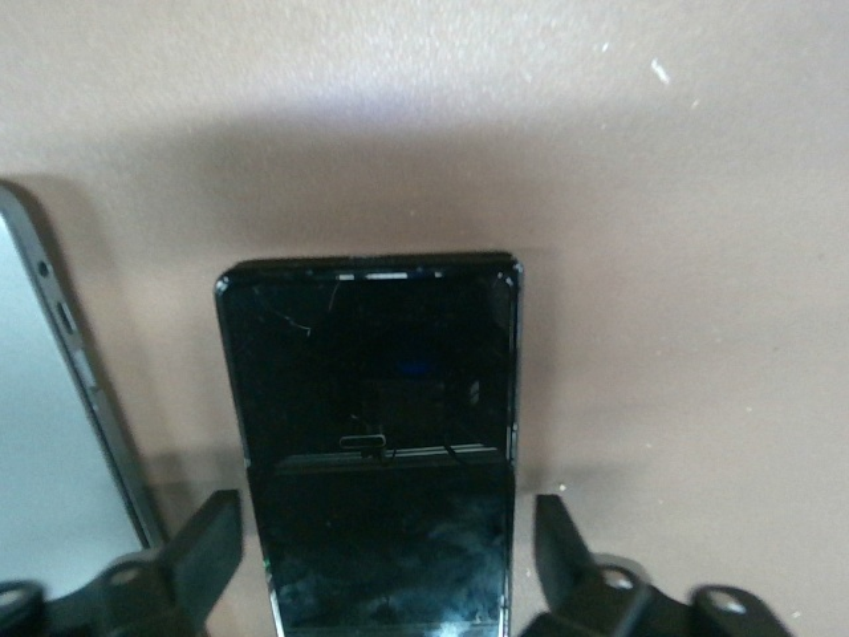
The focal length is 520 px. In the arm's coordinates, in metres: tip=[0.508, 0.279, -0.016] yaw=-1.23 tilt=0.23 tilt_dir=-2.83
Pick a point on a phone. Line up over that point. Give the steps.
Phone: pixel (373, 364)
Going straight down, the gripper lands at: (394, 507)
Gap right in the picture ≈ 0.000 m
Gap up in the picture ≈ 0.064 m
Picture right, in the arm's axes = (cos(yaw), sin(yaw)) = (cos(-1.23), sin(-1.23)) = (0.334, -0.942)
Picture up, in the arm's axes = (-sin(yaw), cos(yaw)) = (0.942, 0.334)
Move = gap right × picture right + gap up × picture up = 0.000 × (0.334, -0.942) + 0.064 × (0.942, 0.334) = (0.060, 0.021) m
New position = tip + move = (0.508, 0.279) + (0.060, 0.021) = (0.568, 0.300) m
Distance to move = √(0.060² + 0.021²) = 0.064 m
Lined up to begin with (within 0.02 m)? 0.064 ≥ 0.02, so no
